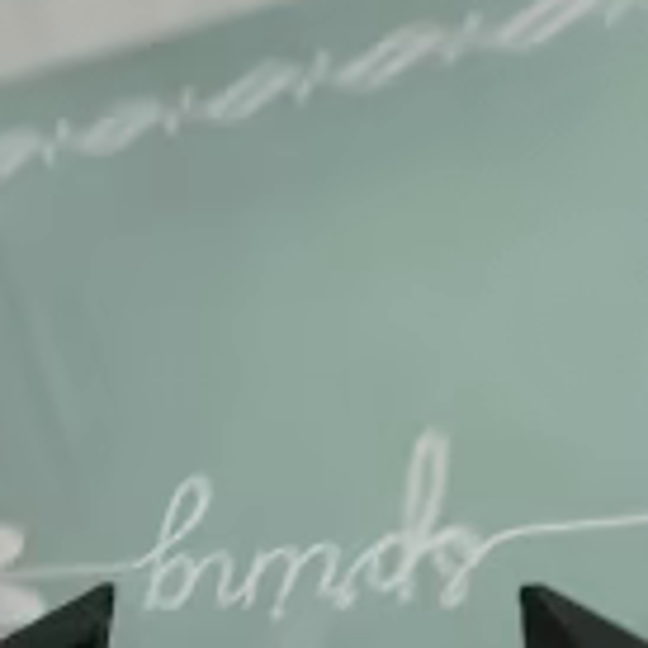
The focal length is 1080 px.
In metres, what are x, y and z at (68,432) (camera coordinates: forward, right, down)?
(0.313, -0.074, 0.032)

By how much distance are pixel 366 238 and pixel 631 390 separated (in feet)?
0.245

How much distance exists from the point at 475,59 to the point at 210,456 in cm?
12.6

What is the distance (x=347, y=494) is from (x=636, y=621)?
0.080 m

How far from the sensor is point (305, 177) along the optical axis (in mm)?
277

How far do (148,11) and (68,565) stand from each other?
16.1 centimetres

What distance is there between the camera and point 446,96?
26.4 centimetres

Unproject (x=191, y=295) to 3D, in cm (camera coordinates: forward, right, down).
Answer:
(29.2, -3.6, -0.8)

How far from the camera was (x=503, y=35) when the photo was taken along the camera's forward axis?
0.258 metres

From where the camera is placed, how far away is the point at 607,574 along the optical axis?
0.887 ft

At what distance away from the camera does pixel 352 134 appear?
0.892 feet

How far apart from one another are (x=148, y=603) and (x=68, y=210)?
116 mm

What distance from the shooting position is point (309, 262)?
280 mm

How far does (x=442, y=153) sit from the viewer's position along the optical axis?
10.46 inches

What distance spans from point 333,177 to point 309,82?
0.93 inches

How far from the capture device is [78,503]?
1.039 ft

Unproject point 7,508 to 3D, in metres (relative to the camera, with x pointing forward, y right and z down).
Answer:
(0.325, -0.096, 0.056)

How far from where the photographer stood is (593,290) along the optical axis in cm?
25.9
